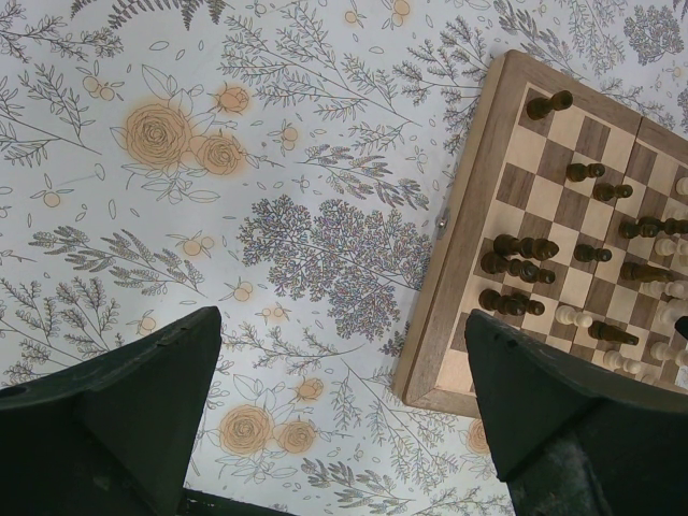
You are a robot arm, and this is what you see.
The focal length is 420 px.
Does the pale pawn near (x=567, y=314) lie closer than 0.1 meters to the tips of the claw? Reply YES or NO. NO
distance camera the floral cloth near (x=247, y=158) The distance between the lens and the floral cloth near (x=247, y=158) is 0.295 meters.
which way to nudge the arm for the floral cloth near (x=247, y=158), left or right In the photo, the floral cloth near (x=247, y=158) is found to the left of the gripper.
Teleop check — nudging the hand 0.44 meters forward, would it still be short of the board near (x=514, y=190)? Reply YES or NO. NO
